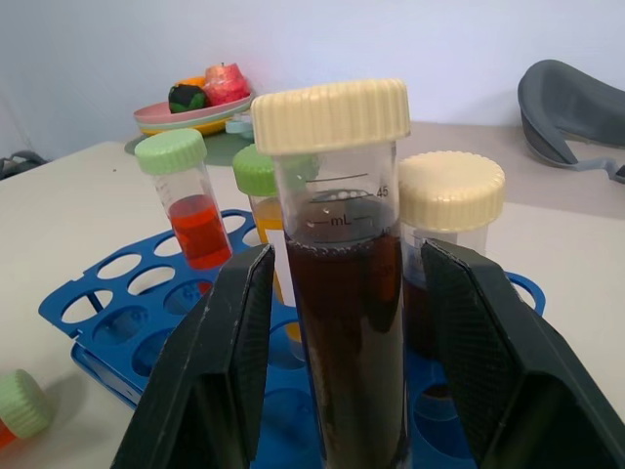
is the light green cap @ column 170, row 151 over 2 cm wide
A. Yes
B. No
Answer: A
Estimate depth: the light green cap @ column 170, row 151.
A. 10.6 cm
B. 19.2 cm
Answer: B
